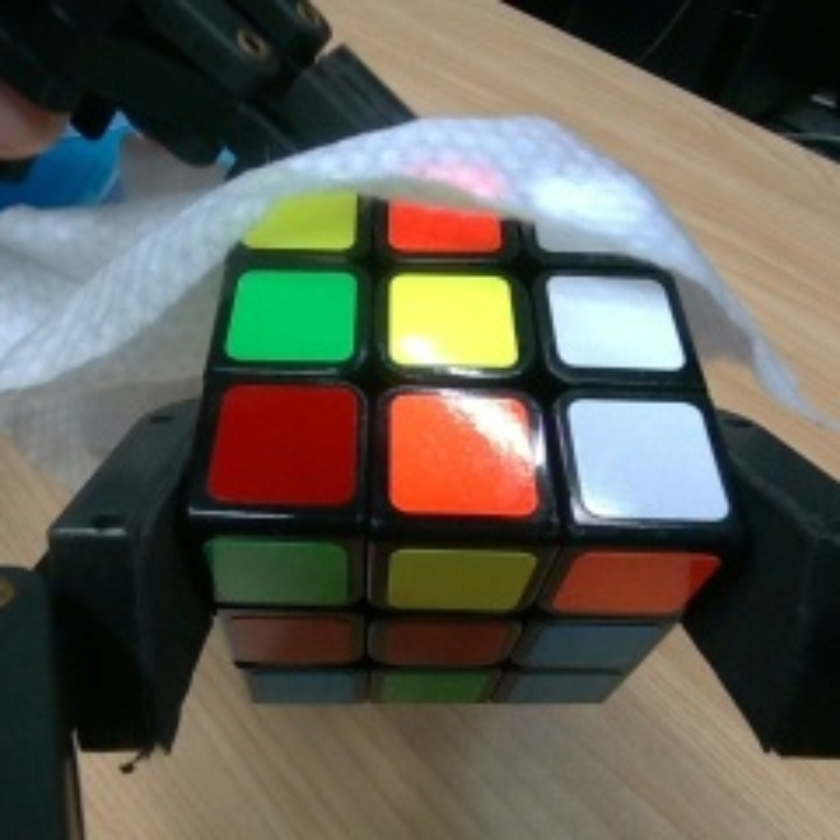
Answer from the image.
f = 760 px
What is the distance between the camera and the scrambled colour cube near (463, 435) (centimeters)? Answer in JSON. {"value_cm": 6.9}
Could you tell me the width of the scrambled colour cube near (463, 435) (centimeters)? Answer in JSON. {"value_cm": 4.8}
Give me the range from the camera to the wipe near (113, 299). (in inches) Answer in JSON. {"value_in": 4.0}
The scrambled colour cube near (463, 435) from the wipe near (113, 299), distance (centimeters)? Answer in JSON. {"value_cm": 5.5}
